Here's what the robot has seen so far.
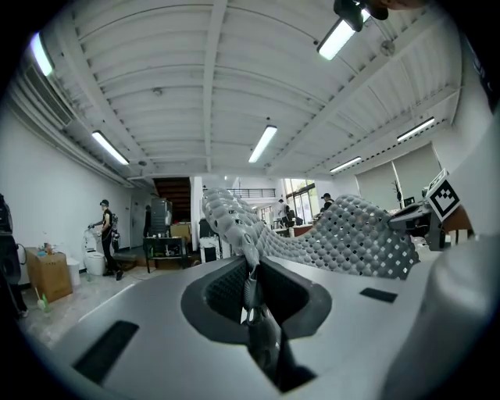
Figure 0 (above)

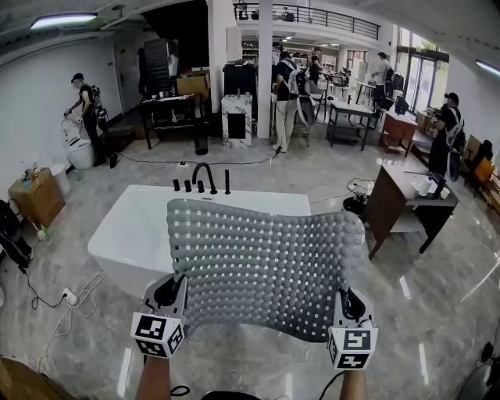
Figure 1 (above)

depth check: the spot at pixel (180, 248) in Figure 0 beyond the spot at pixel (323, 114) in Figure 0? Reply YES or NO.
YES
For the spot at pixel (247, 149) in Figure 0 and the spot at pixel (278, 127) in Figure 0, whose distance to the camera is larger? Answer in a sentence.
The spot at pixel (247, 149) in Figure 0 is further away.
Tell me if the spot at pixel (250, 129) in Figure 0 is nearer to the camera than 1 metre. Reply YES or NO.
NO
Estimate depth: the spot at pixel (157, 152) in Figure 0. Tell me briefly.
2.24 metres, roughly.
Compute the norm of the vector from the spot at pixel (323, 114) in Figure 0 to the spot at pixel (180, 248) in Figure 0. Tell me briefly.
roughly 4.33 metres
